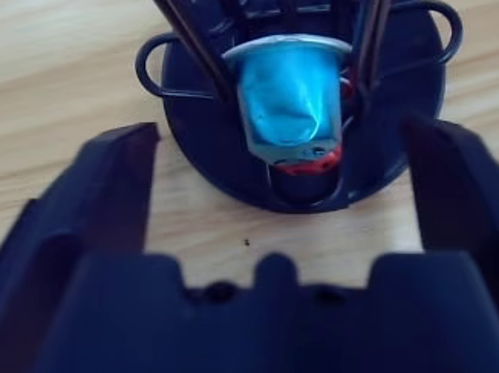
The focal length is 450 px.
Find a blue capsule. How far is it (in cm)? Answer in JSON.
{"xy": [291, 101], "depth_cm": 10.7}
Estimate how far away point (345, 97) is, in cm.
13.6
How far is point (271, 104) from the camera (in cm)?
10.8
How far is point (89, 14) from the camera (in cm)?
20.2
